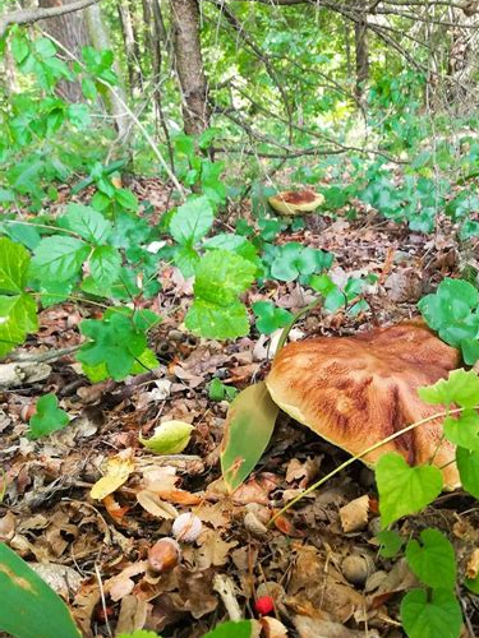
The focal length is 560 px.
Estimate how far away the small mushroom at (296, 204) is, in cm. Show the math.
Opposite edges: (269, 205), (324, 200)
Physical size ≈ 9.4 cm
Apparent size = √((324 - 269)² + (205 - 200)²) = 55 px
Depth = focal length × physical size / apparent size = 560 × 9.4 / 55 = 95.7 cm
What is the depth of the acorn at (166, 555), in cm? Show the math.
Opposite edges: (164, 537), (164, 572)
Physical size ≈ 2.1 cm
Apparent size = 572 - 537 = 35 px
Depth = focal length × physical size / apparent size = 560 × 2.1 / 35 = 33.6 cm
